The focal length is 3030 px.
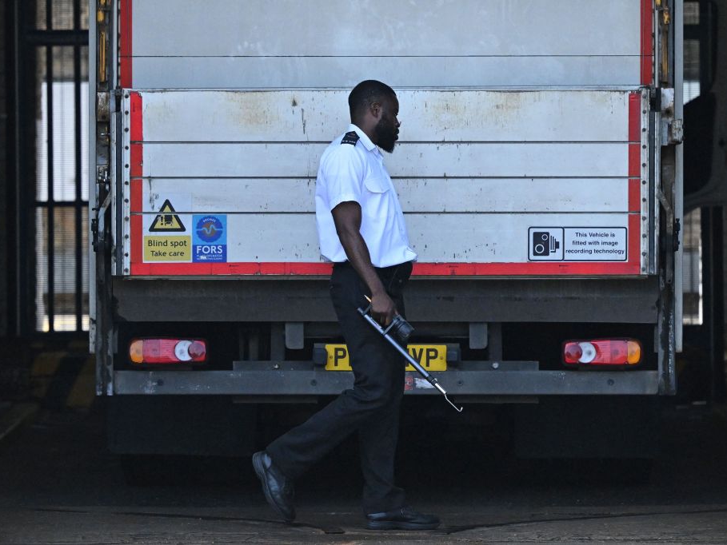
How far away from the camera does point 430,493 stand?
15353 millimetres

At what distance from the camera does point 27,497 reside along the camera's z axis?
49.8ft

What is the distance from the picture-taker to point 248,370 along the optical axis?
13.7 metres

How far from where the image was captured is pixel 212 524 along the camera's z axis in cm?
1306

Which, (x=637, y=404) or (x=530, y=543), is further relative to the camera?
(x=637, y=404)

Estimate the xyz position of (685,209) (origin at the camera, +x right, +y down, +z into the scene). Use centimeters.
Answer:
(236, -46, 2223)

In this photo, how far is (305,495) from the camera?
49.9 ft

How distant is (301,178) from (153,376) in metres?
1.18

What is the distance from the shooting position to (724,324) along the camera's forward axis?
2290 cm

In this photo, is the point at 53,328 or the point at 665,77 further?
the point at 53,328

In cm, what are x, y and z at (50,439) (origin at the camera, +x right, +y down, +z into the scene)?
(-203, 108, 1967)

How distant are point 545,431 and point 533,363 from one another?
2.65 ft

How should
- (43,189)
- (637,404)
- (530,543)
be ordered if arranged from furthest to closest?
(43,189) → (637,404) → (530,543)

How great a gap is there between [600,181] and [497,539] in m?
1.92

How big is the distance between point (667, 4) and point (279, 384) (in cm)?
243

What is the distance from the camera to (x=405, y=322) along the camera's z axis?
12001mm

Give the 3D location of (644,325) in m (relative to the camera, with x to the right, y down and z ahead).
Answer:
(1.28, 0.24, 13.82)

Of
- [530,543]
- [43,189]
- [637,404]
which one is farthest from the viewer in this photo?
[43,189]

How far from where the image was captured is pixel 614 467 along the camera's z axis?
50.4 feet

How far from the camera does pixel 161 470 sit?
15.4m

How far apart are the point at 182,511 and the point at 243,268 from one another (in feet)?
4.24

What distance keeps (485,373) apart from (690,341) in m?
9.95
